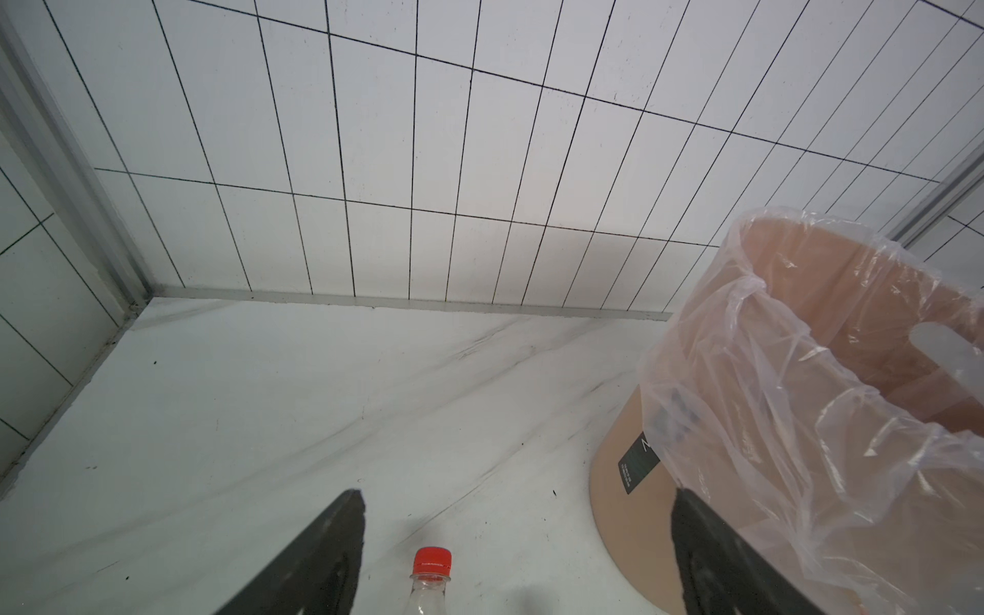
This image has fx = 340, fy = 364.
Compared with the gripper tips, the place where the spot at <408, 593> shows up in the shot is lower.
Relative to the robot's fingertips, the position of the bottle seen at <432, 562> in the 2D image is lower.
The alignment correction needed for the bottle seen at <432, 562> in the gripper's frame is 5.5 cm left and 19.6 cm down.
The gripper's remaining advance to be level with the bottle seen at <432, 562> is 9.2 cm.
